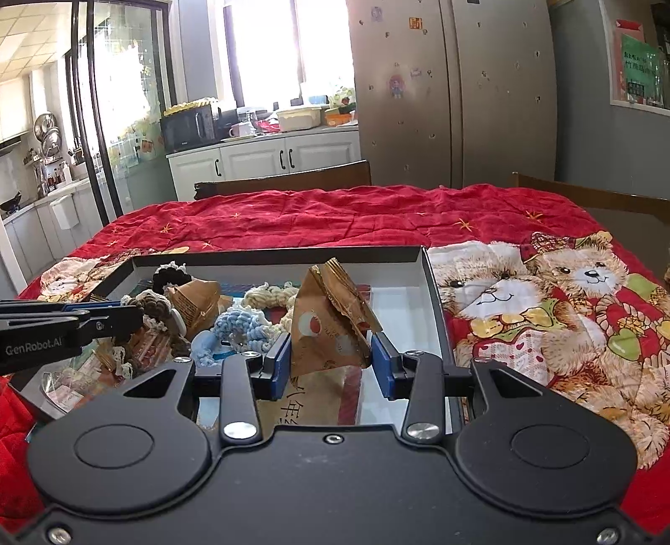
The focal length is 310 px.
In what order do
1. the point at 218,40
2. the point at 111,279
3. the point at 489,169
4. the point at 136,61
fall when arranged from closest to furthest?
the point at 111,279 < the point at 489,169 < the point at 136,61 < the point at 218,40

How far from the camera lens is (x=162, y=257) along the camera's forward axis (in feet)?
1.00

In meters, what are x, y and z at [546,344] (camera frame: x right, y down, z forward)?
(0.152, 0.058, 0.180)

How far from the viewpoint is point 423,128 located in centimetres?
118.2

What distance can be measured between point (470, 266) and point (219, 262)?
249mm

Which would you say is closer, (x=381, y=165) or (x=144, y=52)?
(x=381, y=165)

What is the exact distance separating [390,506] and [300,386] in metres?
0.16

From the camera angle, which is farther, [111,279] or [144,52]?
[144,52]

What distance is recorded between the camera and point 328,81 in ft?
5.96

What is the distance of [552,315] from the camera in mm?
211

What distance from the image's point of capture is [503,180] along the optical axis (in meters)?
1.19

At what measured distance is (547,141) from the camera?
1062 mm

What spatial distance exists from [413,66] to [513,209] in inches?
38.28

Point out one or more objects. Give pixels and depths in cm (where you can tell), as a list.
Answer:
- brown pyramid-shaped paper packet [330, 323]: 13.7 cm
- light blue crocheted tie [247, 327]
- red quilt [335, 214]: 45.2 cm
- shallow dark tray [436, 302]: 19.9 cm
- cream-coloured tie [268, 296]

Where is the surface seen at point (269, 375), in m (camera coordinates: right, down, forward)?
(-0.020, 0.035, 0.093)

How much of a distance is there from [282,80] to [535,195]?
79.67 inches

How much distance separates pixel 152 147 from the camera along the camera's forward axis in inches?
73.63

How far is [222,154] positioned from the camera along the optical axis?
178.7 cm
